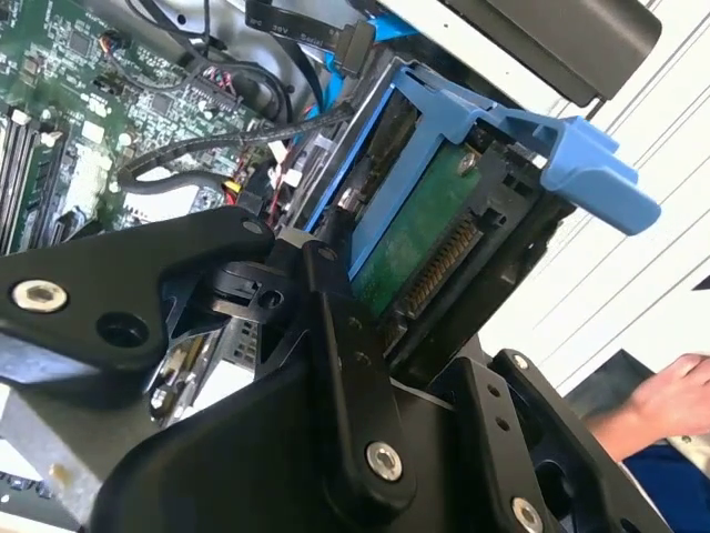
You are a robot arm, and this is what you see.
Q: Is it the spot at pixel column 676, row 51 or the spot at pixel column 361, row 57 that's closer to the camera?
A: the spot at pixel column 361, row 57
Q: Tell me the distance between the spot at pixel column 315, row 291 and the spot at pixel column 361, row 57.
A: ~7.3 centimeters
Q: Find the distance between the spot at pixel column 676, row 51 and the spot at pixel column 401, row 322.
A: ~32.4 centimeters
